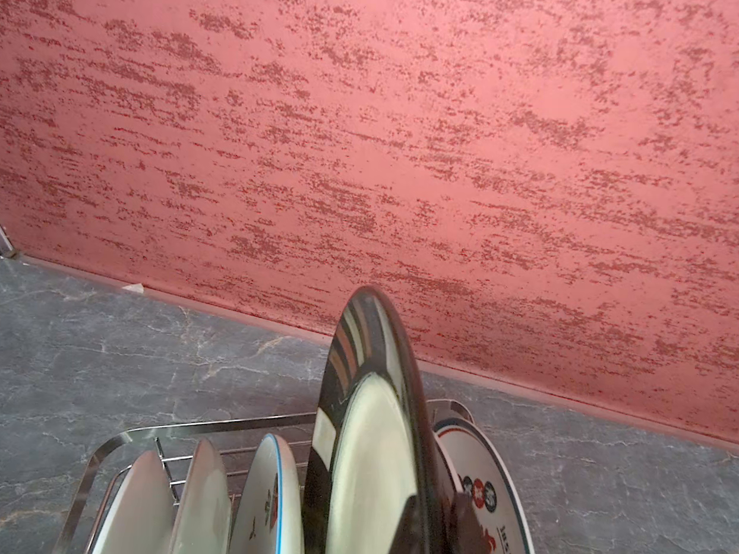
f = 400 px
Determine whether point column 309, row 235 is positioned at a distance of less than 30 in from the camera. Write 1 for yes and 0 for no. 1
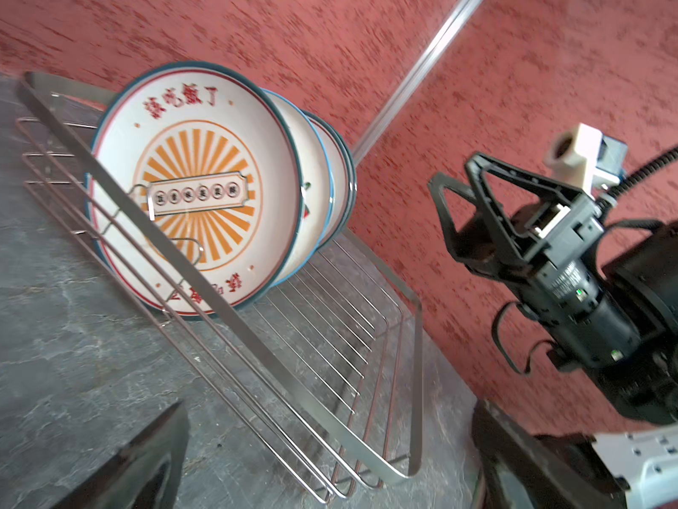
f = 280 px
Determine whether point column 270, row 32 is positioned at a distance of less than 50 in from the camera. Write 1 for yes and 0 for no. 1
